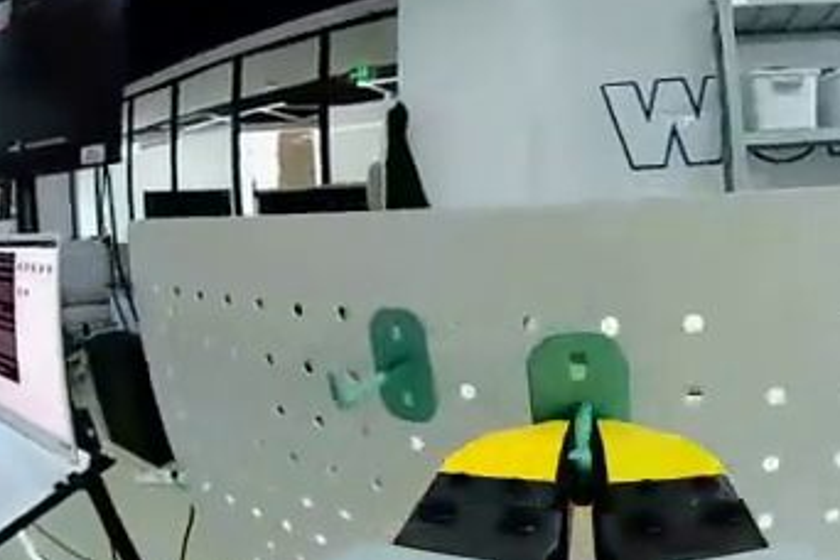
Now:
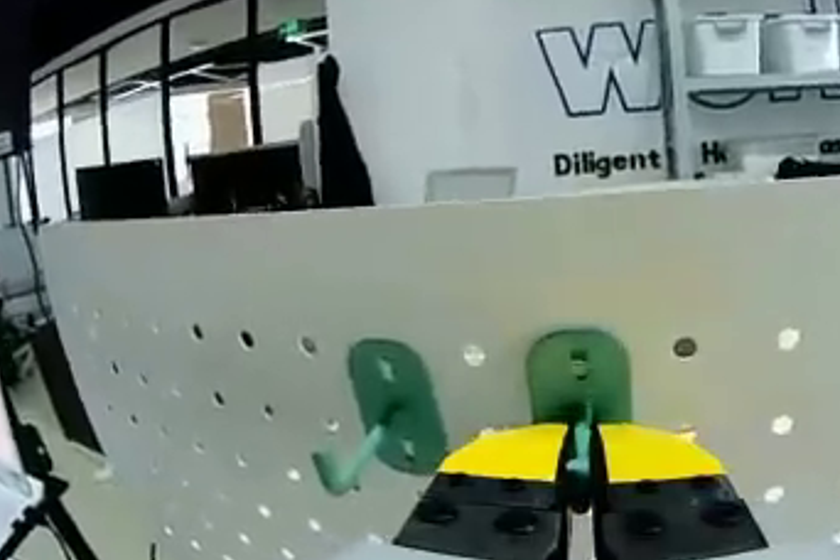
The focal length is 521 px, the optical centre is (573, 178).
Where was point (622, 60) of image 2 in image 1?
[684, 114]
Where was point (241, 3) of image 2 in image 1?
[313, 46]
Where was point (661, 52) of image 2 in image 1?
[722, 107]
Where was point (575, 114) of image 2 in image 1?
[639, 167]
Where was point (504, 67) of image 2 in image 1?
[569, 120]
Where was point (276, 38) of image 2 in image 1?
[347, 82]
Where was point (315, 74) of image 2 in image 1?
[385, 120]
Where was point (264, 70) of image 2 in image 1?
[334, 112]
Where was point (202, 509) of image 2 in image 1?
[242, 461]
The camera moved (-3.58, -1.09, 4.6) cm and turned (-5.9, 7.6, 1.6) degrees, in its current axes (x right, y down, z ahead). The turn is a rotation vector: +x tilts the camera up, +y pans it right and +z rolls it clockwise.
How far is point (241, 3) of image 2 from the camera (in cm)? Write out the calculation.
Same point in image 1: (313, 46)
Lens distortion: too large to triangulate
Estimated depth ~ 315.7 cm
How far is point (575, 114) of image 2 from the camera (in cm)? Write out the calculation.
Same point in image 1: (639, 167)
Lens distortion: small
Corrected for the turn = (639, 167) rotated by (5.9, -7.6, -1.6) degrees = (569, 112)
Parallax in x = 569 - 575 = -6 px, too small to triangulate
Estimated depth ~ 260.7 cm
